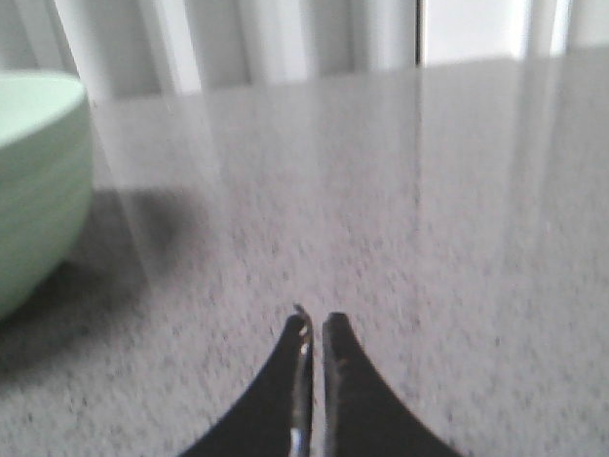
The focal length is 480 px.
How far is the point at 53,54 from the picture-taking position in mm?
622

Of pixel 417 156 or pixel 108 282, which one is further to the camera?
pixel 417 156

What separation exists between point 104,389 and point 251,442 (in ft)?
0.526

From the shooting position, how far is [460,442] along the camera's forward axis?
0.166 metres

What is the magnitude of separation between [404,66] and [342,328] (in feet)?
1.910

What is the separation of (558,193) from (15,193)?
29.8cm

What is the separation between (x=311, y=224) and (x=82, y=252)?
14.4cm

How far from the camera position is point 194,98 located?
0.597m

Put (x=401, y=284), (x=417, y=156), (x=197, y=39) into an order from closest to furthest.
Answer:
(x=401, y=284)
(x=417, y=156)
(x=197, y=39)

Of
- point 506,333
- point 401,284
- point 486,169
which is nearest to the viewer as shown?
point 506,333

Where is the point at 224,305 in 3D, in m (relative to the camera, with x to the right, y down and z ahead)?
(-0.040, 0.039, 0.242)

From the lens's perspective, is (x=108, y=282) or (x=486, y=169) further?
(x=486, y=169)

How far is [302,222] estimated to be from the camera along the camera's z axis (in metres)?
0.306

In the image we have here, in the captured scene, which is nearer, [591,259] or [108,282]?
[591,259]

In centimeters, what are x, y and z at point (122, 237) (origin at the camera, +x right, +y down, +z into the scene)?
(-11.9, 0.6, 31.4)

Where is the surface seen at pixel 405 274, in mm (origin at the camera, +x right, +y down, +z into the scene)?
(53, 24, 248)

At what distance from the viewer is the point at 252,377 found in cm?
20.0

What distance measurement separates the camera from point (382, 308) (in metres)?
0.227

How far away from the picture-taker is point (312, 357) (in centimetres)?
9.2

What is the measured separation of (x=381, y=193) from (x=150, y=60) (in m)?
0.448

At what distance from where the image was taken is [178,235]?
0.309m

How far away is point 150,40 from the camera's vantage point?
0.623m

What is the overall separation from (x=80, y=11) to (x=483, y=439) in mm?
633
